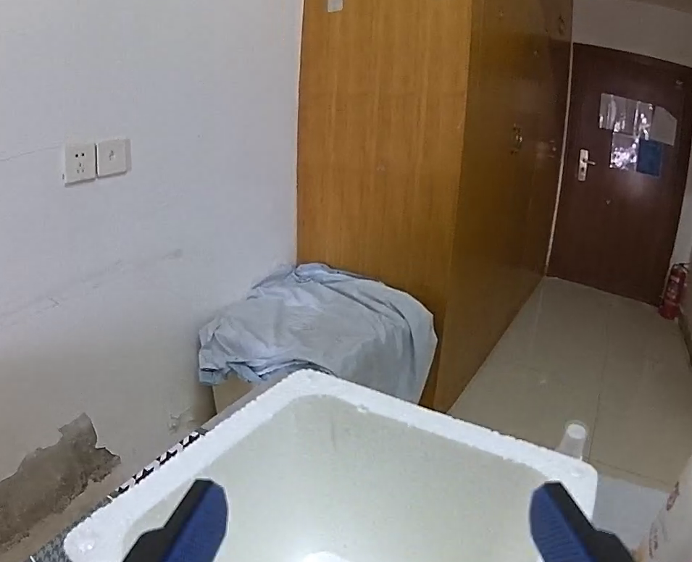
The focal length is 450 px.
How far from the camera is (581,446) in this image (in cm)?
25.5

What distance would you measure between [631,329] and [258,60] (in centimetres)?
274.7

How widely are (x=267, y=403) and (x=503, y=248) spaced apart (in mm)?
1866

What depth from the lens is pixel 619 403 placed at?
175.8cm

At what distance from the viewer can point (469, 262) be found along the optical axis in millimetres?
1519

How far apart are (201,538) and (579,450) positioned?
26.2 cm

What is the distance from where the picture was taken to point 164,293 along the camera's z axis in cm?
117.4

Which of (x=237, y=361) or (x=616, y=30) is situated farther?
(x=616, y=30)

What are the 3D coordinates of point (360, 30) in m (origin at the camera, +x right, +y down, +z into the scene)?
(0.031, -0.822, 1.281)

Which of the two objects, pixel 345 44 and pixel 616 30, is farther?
pixel 616 30

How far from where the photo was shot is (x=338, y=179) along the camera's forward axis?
148.2cm

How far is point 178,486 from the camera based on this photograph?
16.8 centimetres

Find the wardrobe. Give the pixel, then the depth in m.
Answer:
[400, 126], 1.307 m

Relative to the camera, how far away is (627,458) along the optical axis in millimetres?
1393

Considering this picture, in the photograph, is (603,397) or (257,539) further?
(603,397)

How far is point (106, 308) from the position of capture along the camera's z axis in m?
1.01

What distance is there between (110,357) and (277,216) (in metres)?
0.73

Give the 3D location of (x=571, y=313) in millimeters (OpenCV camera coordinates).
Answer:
(1539, 179, 2771)

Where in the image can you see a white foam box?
(545, 472)
